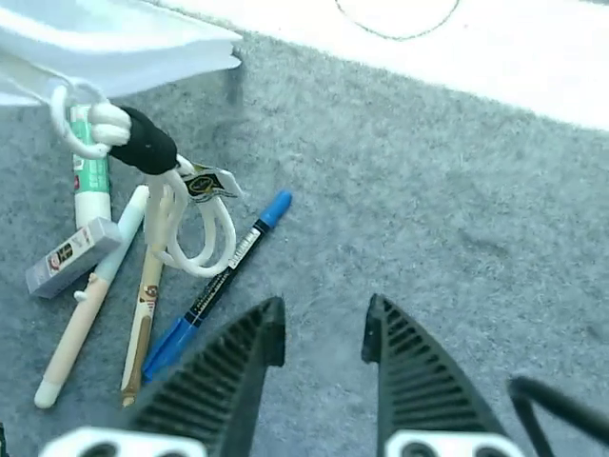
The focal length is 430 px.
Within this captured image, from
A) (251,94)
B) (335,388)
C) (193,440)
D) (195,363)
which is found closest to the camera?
(193,440)

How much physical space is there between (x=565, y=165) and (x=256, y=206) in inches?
8.15

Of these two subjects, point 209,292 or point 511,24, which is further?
point 511,24

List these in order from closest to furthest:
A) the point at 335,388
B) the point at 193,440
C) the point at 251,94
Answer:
the point at 193,440 → the point at 335,388 → the point at 251,94

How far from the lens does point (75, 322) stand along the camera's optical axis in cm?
25.8

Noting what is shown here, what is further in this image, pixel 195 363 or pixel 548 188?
pixel 548 188

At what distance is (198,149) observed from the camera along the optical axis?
29.0cm

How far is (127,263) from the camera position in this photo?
0.903 feet

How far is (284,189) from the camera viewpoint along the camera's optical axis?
28.3cm

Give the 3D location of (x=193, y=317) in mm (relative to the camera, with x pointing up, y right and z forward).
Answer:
(-53, -73, 258)

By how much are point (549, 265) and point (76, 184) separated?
11.86 inches

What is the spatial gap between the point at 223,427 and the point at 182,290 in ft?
0.663

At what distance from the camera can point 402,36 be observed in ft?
1.006

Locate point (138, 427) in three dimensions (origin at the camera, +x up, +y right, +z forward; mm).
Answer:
(-36, -32, 78)

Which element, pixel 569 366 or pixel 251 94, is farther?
pixel 251 94

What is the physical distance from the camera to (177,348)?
255mm

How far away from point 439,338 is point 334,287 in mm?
71

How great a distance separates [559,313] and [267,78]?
24.5cm

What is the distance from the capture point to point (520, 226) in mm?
278

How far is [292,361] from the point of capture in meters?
0.262

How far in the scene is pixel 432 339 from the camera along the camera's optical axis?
0.354 feet

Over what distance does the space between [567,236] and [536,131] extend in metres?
0.073

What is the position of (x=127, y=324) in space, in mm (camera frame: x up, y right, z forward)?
(-59, -117, 268)
